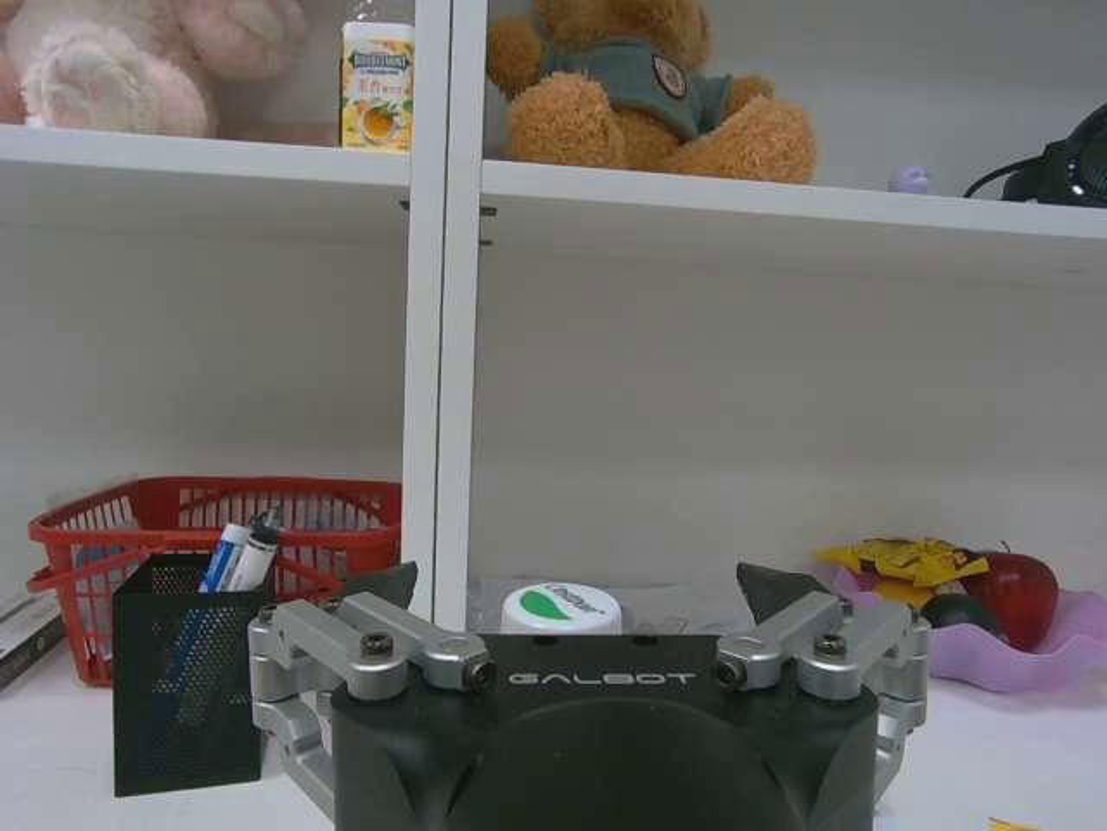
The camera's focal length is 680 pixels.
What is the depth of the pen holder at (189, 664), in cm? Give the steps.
Actual size ≈ 12.8 cm
Endpoints: (189, 554), (189, 786)
Size in pixels = 786 - 554 = 232 px
Distance from the camera = focal length × actual size / size in pixels = 680 × 12.8 / 232 = 37.5 cm
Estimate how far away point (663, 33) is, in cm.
50.2
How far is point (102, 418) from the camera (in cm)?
58.8
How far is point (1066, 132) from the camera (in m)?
0.65
